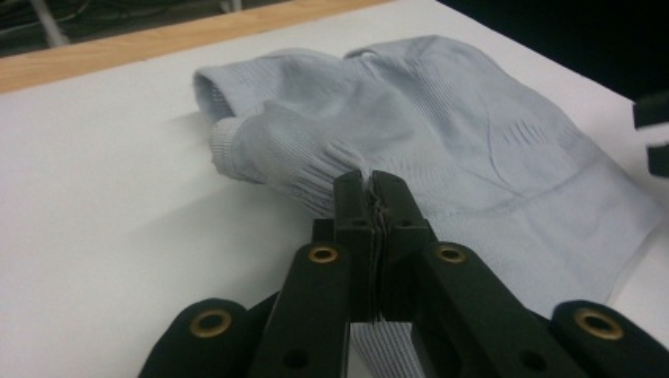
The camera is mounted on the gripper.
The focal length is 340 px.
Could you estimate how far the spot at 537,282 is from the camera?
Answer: 17.9 cm
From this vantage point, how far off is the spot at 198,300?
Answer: 18.2 cm
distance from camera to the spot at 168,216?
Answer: 21.3 cm
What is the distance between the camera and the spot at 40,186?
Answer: 21.6 cm
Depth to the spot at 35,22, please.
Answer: 144.3 cm
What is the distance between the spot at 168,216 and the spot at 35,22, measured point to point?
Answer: 184.1 cm
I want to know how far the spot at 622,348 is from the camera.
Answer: 5.2 cm
